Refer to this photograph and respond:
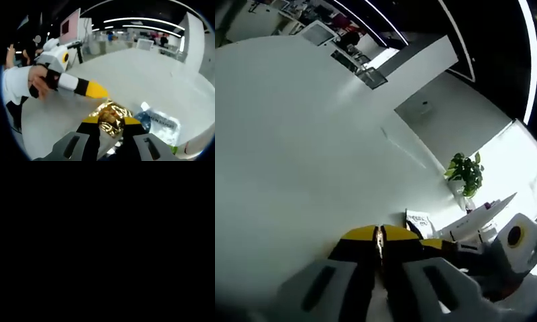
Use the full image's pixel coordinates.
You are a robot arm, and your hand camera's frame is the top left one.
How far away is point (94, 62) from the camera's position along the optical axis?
0.368 meters

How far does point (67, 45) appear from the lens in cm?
29.9

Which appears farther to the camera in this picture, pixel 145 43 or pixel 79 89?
pixel 145 43

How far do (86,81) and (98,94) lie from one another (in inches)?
1.20

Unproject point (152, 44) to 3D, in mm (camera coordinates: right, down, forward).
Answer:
(945, -913, 1294)

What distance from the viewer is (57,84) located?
0.094m

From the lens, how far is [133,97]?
162 mm

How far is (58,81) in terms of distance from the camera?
93 millimetres

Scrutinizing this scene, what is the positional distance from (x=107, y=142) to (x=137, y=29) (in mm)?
3842

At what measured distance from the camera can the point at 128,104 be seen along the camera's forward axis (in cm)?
14.7

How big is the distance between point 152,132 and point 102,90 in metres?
0.120

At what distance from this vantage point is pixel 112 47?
2336 millimetres

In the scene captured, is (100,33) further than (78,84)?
Yes

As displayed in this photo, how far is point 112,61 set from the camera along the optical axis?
365 mm

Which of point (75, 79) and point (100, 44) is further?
point (100, 44)

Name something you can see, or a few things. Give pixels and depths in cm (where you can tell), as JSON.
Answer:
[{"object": "crinkled gold foil pack", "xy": [110, 119], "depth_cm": 11.9}, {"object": "broad white desk", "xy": [141, 74], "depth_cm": 25.3}, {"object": "clear plastic pouch", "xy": [161, 125]}, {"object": "bench", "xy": [151, 77], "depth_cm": 23.3}]

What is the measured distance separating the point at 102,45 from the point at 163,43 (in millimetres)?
2886

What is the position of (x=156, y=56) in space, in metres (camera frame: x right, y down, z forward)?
(0.389, -0.236, 0.506)
